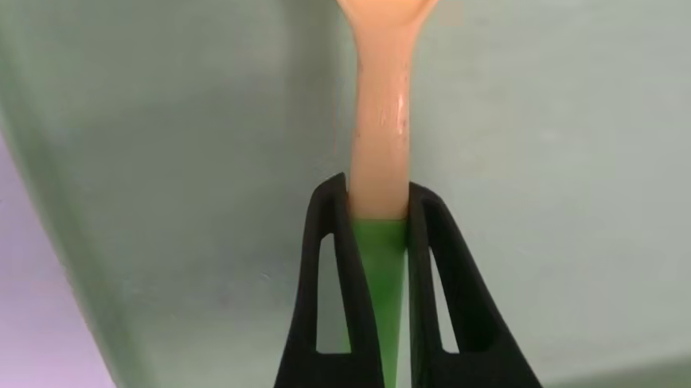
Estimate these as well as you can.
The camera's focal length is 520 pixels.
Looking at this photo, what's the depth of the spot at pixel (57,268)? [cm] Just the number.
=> 16.0
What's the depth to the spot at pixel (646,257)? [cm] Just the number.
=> 15.5
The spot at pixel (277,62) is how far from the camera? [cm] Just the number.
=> 14.2
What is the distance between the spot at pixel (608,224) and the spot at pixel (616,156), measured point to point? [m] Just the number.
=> 0.020
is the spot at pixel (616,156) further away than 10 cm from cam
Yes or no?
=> yes
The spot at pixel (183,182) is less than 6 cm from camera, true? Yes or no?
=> no
